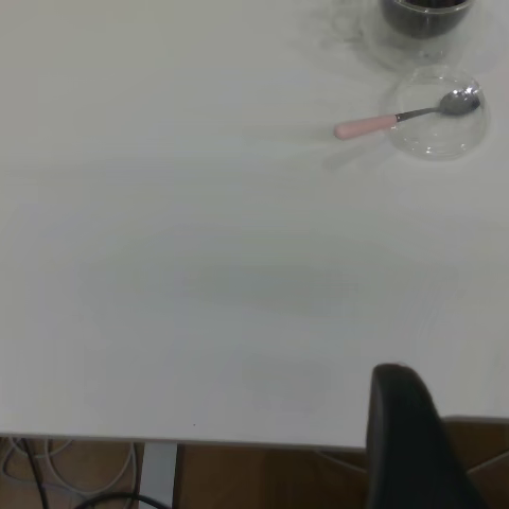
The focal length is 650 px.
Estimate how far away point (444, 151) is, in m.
0.54
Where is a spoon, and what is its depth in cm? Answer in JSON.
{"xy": [457, 103], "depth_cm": 55.5}
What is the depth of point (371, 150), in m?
0.54
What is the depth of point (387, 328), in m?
0.48
